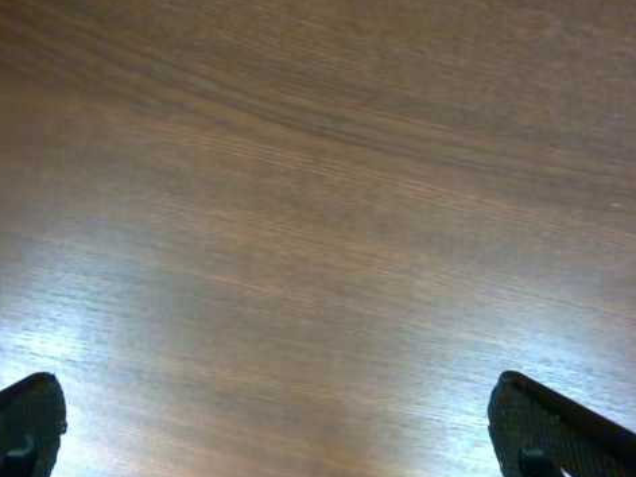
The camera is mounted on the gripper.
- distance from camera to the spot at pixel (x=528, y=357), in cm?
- Roughly 31.5cm.
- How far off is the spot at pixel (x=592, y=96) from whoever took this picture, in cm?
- I'd say 26.3cm.
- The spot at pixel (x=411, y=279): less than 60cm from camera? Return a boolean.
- True
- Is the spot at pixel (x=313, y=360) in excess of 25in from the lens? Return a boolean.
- False
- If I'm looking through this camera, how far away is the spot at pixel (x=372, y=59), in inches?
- Maybe 10.0in.
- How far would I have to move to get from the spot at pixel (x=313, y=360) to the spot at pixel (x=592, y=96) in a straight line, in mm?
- About 239mm apart.
